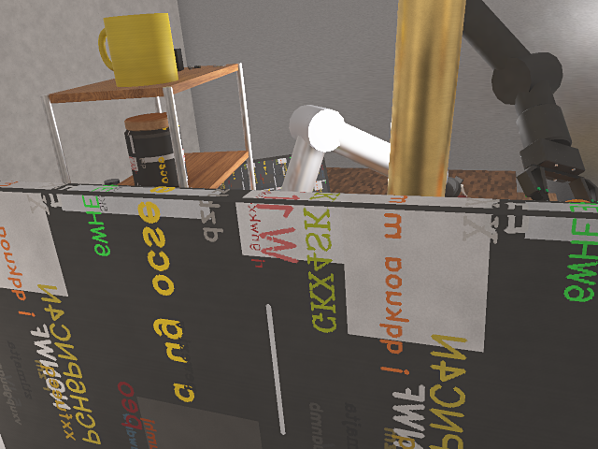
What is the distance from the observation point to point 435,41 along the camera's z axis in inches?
23.26

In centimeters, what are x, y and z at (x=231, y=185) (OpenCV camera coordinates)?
(-19.8, -11.4, 153.0)

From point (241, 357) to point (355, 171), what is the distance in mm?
1845

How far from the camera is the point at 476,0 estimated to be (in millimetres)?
783

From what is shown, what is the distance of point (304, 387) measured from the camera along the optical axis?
0.29m

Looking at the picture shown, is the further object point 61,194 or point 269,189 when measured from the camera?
point 269,189

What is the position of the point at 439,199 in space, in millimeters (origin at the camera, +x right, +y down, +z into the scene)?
(65, -11, 241)

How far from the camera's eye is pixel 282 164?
1568mm

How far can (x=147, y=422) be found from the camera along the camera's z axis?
350mm

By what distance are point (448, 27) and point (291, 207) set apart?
43.2 cm

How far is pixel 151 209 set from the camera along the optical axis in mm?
282

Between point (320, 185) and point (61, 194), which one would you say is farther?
point (320, 185)

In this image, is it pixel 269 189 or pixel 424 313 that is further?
pixel 269 189

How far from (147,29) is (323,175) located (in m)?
0.95

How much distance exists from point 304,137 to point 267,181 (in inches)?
17.82

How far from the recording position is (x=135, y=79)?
2.340 ft

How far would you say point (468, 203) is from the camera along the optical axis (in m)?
0.23
